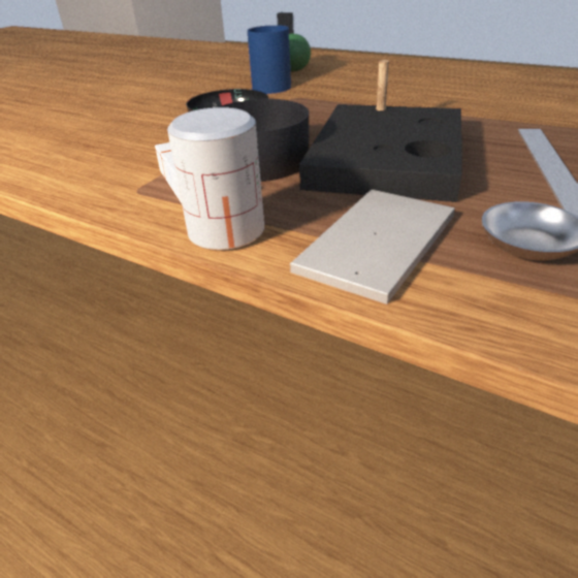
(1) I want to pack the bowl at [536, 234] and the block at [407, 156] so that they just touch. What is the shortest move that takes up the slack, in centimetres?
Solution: ~5.4cm
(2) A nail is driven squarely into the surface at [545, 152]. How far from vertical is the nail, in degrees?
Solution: ~0°
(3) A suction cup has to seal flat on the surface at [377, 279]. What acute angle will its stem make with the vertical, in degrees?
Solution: ~0°
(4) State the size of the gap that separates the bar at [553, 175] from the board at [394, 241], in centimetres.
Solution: ~10.6cm
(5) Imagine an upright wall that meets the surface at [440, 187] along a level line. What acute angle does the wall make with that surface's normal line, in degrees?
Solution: ~90°
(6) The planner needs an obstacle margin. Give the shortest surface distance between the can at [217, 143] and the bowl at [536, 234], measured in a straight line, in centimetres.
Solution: ~19.8cm
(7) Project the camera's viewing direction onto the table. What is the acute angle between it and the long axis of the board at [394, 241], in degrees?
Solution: ~35°
